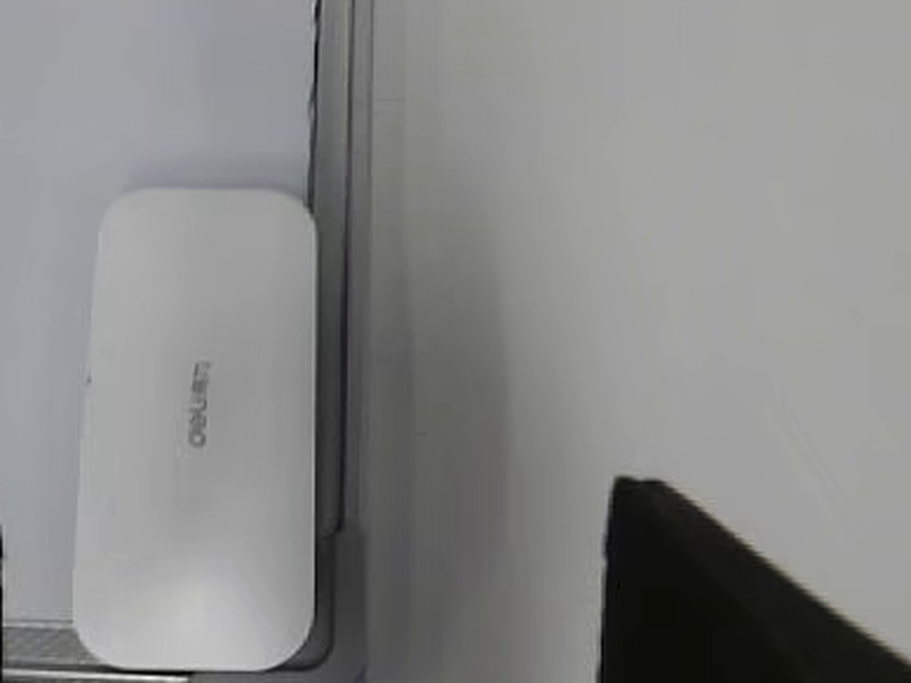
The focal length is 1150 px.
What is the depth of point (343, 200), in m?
0.36
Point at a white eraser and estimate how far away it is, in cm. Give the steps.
Position in the image: (196, 463)
Edges: (193, 670), (197, 191)
Size in pixels = sqrt((197 - 193)^2 + (670 - 191)^2) = 479 px
Physical size: about 13.3 cm
Depth = focal length * physical size / size in pixels = 1150 * 13.3 / 479 = 31.9 cm
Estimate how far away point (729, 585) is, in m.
0.10
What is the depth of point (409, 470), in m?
0.34
